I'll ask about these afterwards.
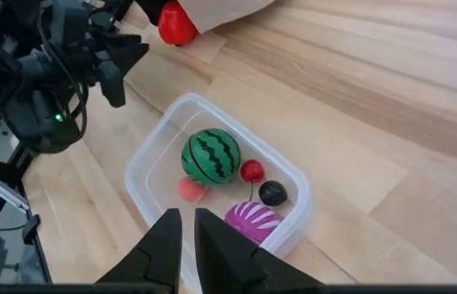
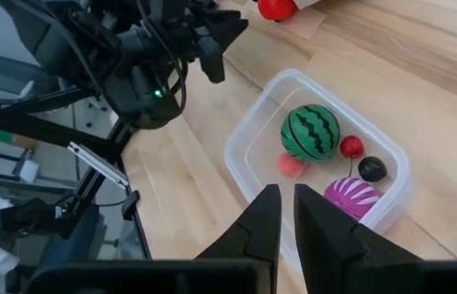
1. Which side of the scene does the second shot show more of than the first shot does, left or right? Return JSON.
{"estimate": "left"}
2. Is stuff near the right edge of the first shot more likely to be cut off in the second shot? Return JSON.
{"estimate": "yes"}
